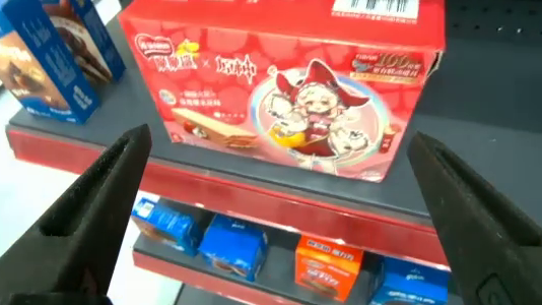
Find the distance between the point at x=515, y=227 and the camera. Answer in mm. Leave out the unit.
86
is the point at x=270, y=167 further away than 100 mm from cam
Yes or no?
yes
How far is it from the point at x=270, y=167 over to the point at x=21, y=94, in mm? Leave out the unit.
307
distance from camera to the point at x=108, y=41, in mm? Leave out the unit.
408
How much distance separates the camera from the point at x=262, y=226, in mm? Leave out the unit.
670
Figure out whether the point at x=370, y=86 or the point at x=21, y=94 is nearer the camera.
point at x=370, y=86
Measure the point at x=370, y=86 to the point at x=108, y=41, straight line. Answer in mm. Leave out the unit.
337
